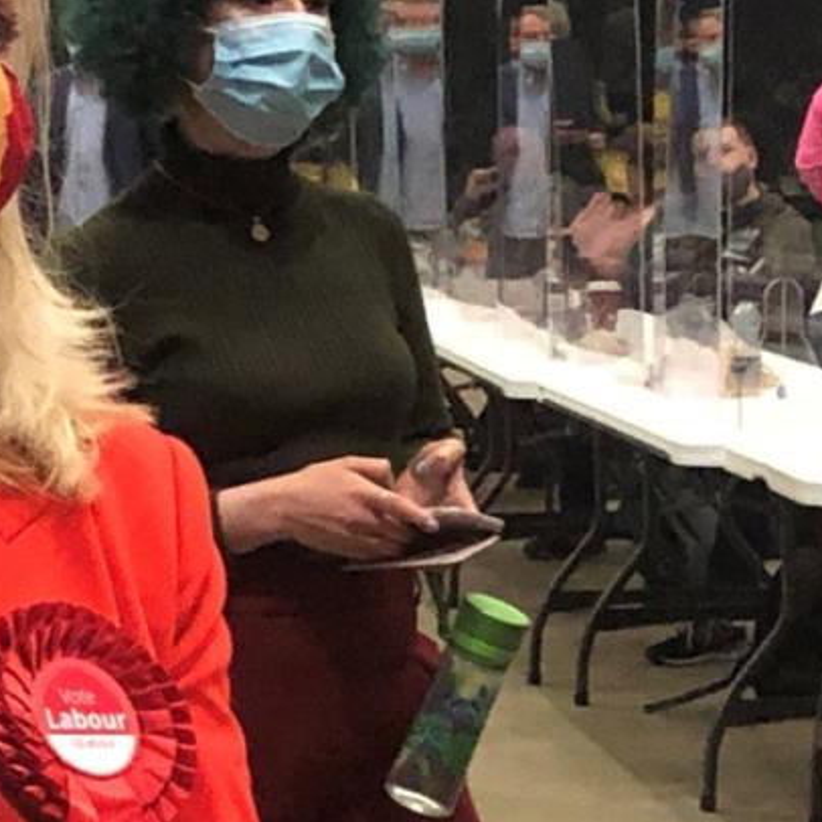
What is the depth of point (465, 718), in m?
2.301
